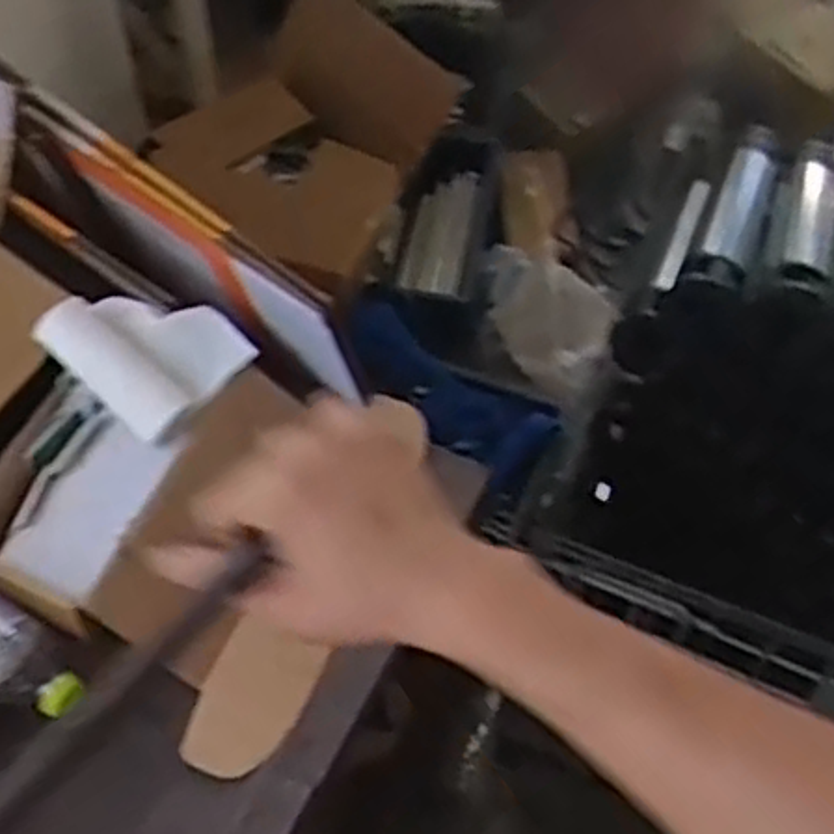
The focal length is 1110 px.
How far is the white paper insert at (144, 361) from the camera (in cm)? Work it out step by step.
Edges: (63, 300), (187, 417)
Actual size ≈ 14.4 cm
Size in pixels = √((187 − 63)² + (417 − 300)²) = 170 px
Depth = focal length × actual size ÷ size in pixels = 1110 × 14.4 ÷ 170 = 94.0 cm
